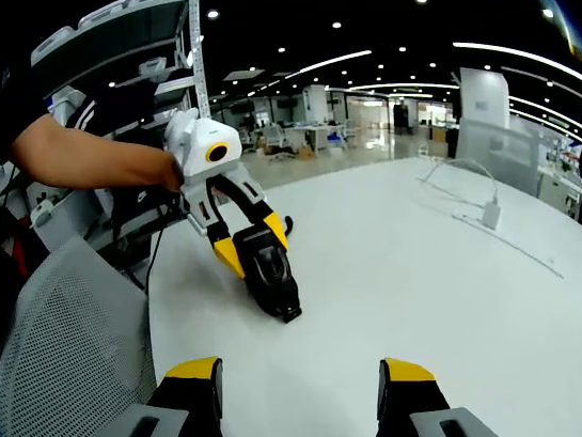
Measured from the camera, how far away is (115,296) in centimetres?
23.1

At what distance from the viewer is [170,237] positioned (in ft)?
1.538

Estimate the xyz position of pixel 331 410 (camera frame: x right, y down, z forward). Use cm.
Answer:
(3.2, 15.3, 13.1)

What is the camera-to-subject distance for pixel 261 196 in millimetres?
289

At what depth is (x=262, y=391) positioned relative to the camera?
0.155 metres

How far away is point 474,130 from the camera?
30.39 inches

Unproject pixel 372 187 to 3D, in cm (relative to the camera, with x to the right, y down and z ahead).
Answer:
(21.3, -8.6, 57.0)

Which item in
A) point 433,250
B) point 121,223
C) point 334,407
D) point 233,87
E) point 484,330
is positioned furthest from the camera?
point 233,87

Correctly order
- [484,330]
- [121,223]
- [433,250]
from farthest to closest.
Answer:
[121,223] → [433,250] → [484,330]

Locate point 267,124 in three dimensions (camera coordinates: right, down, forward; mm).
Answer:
(-554, -2199, 4946)

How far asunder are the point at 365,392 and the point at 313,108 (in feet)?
18.229

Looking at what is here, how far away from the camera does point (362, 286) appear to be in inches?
10.23

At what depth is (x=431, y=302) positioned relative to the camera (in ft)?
0.706

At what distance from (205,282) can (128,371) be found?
0.570 feet

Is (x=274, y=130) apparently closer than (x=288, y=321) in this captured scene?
No

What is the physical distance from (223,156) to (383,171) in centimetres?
60.0

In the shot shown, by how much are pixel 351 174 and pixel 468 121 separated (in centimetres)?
76.8

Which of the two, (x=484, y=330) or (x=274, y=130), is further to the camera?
(x=274, y=130)

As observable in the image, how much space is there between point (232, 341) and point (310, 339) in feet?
0.275

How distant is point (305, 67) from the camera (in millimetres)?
4171

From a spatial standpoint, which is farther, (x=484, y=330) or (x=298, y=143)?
(x=298, y=143)

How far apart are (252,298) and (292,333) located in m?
0.076

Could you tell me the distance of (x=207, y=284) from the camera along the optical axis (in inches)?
11.95
